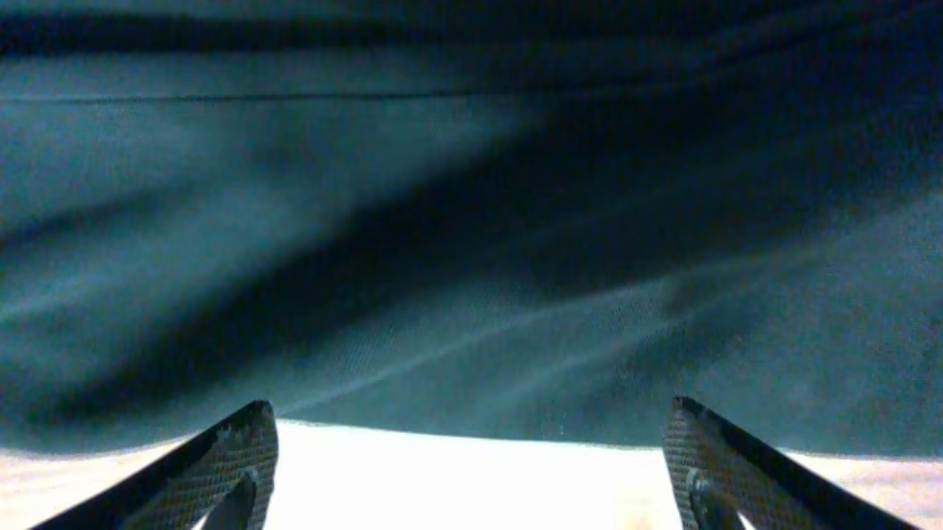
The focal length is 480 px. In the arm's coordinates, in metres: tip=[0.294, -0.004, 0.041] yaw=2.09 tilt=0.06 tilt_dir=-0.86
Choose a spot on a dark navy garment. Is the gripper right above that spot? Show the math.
Dark navy garment: at (492, 220)
Where the gripper would land: (478, 302)
Offset right in the image: about 0.003 m
Offset up in the image: about 0.026 m
Image right, in the arm's axes = (cos(yaw), sin(yaw)) = (cos(2.09), sin(2.09)) = (-0.496, 0.868)
Image up, in the arm's axes = (-sin(yaw), cos(yaw)) = (-0.868, -0.496)
Move = offset right * image right + offset up * image up = 0.003 * (-0.496, 0.868) + 0.026 * (-0.868, -0.496) = (-0.024, -0.010) m
Target = tip + move = (0.294, -0.004) + (-0.024, -0.010) = (0.270, -0.014) m
Length of the move = sqrt((-0.024)^2 + (-0.010)^2) = 0.026 m
Lined up (within 0.02 m)? 0.026 >= 0.02, so no
